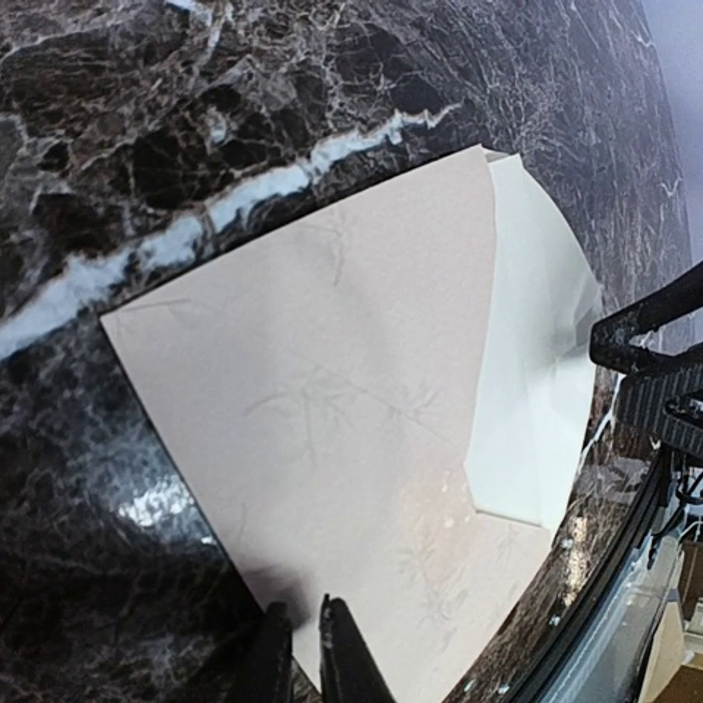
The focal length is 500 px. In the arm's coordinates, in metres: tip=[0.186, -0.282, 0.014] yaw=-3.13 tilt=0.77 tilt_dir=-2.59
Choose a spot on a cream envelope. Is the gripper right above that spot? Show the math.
Cream envelope: at (309, 372)
Spot straight below the gripper: (292, 611)
Offset right in the image ≈ 0.005 m
Offset up in the image ≈ 0.051 m
Image right, in the arm's axes = (cos(yaw), sin(yaw)) = (cos(-3.13), sin(-3.13)) = (-1.000, -0.012)
Image up, in the arm's axes = (-sin(yaw), cos(yaw)) = (0.012, -1.000)
Move = offset right × image right + offset up × image up = 0.005 × (-1.000, -0.012) + 0.051 × (0.012, -1.000) = (-0.004, -0.051) m
Target = tip + move = (0.186, -0.282) + (-0.004, -0.051) = (0.182, -0.333) m
Length of the move = √((-0.004)² + (-0.051)²) = 0.051 m
Lined up (within 0.02 m)? 0.051 ≥ 0.02, so no
